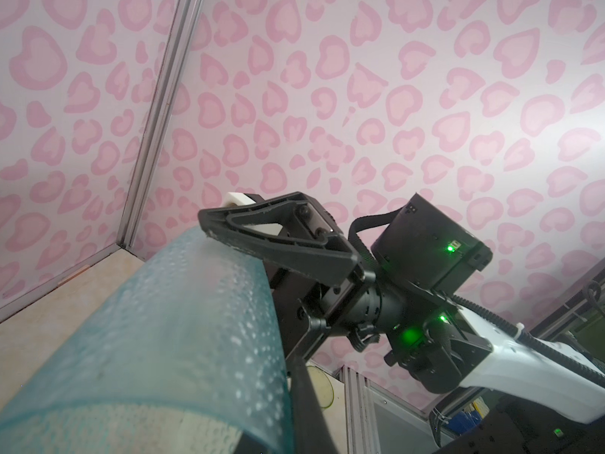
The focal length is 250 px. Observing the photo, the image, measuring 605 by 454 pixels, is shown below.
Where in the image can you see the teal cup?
[165,333]

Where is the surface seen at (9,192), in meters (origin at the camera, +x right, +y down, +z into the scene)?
(-0.441, -0.049, 0.346)

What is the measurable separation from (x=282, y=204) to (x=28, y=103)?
424 millimetres

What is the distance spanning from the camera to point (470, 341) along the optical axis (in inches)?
9.04

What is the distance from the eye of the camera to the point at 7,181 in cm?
33.7

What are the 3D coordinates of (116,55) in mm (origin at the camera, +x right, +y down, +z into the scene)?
(-317, -273, 408)

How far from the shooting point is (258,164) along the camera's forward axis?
60.7 cm

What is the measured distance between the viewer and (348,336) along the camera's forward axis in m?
0.202

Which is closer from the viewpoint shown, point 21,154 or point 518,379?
point 518,379

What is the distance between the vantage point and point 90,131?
42.8 centimetres

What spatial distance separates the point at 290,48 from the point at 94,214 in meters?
0.547

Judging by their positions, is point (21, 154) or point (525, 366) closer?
point (525, 366)

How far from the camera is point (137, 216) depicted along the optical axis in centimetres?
65.9

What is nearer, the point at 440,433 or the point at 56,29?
the point at 56,29

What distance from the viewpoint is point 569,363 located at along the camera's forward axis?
28.3 centimetres

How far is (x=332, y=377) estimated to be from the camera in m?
0.714

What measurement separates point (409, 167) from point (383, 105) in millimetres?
140

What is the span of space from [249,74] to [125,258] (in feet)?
1.722
